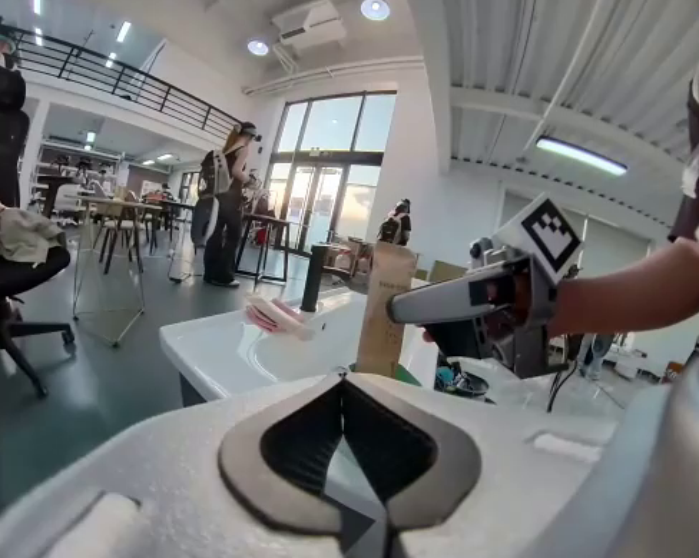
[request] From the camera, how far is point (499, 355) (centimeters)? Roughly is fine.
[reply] 18 cm
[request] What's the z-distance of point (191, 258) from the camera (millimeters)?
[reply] 2531 mm
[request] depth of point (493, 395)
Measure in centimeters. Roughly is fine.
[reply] 160 cm
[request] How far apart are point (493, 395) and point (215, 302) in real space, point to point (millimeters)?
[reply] 2484 mm
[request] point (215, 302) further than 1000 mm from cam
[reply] yep
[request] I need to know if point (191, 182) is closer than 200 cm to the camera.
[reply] nope
